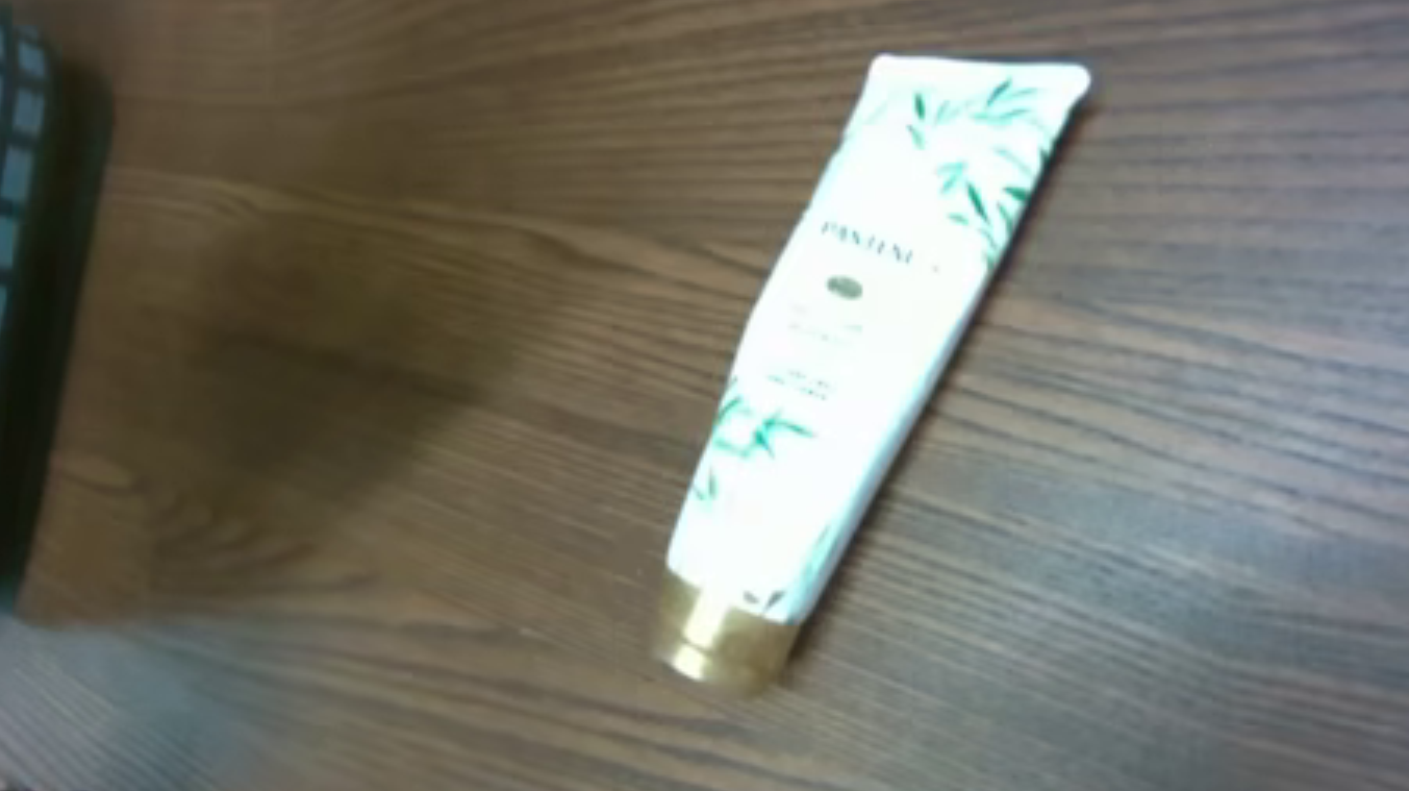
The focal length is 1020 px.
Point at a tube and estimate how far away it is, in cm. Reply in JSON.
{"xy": [957, 126], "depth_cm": 31.2}
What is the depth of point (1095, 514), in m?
0.302
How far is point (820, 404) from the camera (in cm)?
30.9
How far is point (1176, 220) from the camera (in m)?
0.296
